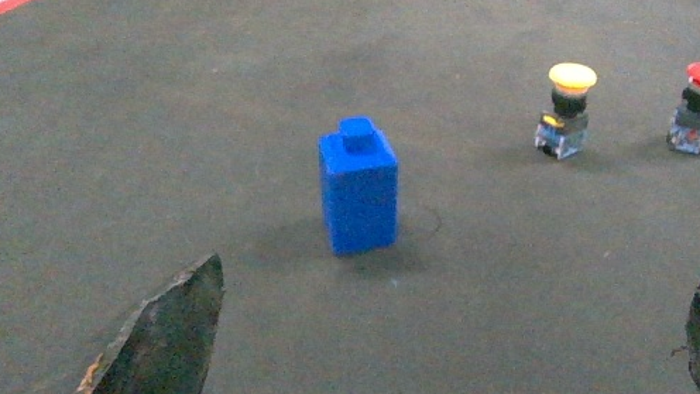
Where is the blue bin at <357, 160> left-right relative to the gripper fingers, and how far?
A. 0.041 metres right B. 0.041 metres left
B
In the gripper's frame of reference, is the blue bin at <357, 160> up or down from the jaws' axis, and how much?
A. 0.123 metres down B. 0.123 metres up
A
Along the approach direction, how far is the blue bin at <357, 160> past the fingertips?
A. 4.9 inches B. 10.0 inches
B
